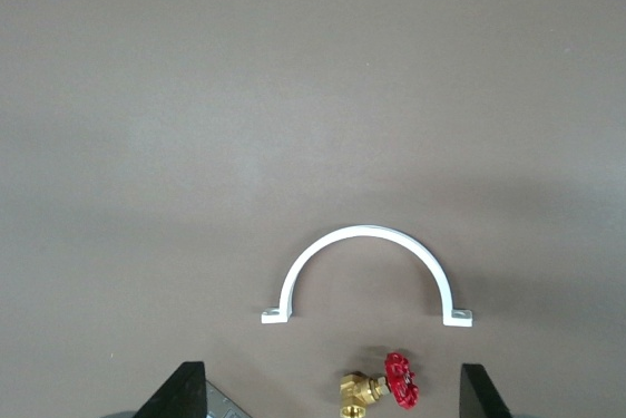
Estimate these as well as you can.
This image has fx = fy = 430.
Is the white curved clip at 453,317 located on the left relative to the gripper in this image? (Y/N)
N
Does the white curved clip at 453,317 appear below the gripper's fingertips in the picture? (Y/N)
N.
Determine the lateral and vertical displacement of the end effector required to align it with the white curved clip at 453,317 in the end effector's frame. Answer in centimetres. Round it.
Go 10 centimetres right and 4 centimetres down.
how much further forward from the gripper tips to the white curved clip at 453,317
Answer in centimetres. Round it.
About 23 centimetres, forward only.
